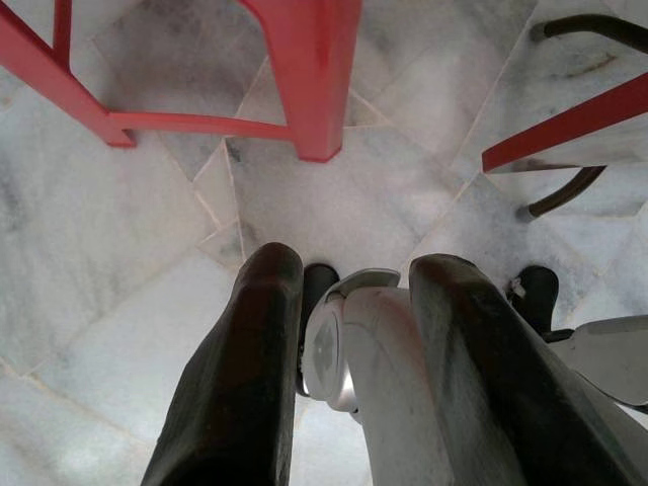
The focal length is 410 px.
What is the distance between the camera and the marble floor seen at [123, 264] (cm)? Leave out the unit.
60.7
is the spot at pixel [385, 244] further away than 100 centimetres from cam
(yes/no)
No
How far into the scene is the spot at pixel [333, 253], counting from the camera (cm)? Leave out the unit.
62.9
